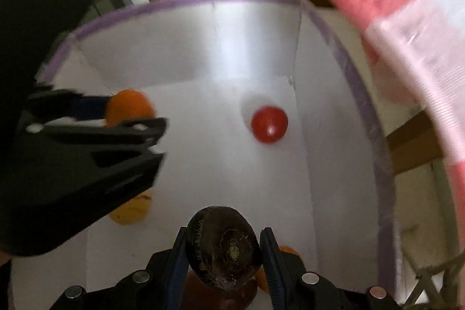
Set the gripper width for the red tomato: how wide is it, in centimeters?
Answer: 4 cm
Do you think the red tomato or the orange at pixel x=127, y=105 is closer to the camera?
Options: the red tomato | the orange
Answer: the orange
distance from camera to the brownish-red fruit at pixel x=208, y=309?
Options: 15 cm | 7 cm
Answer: 15 cm
